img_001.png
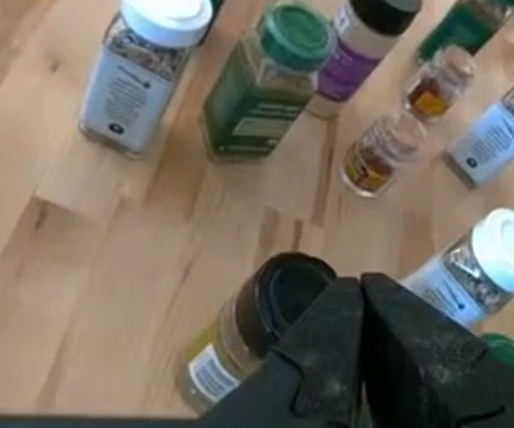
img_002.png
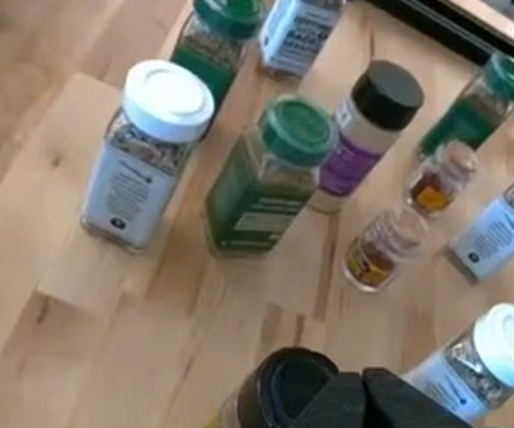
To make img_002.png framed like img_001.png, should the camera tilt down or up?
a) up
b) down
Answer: b)
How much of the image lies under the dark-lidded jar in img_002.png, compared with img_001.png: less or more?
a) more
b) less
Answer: b)
